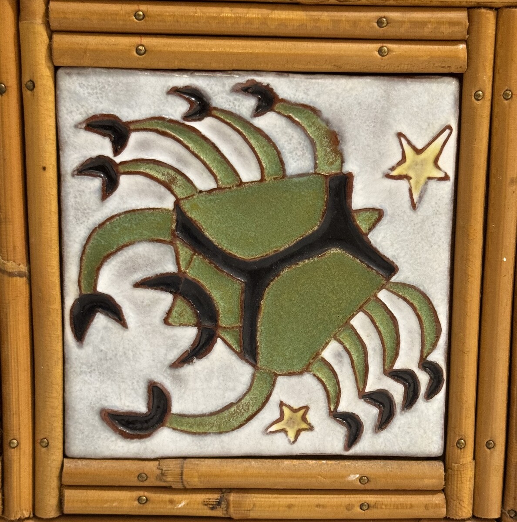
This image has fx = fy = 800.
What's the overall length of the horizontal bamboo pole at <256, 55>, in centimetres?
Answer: approx. 15.6 cm
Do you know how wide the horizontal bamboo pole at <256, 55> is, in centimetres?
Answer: approx. 1.1 cm
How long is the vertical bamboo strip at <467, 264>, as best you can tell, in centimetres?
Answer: approx. 19.9 cm
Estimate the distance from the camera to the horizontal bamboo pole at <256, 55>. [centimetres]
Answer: approx. 30.3 cm
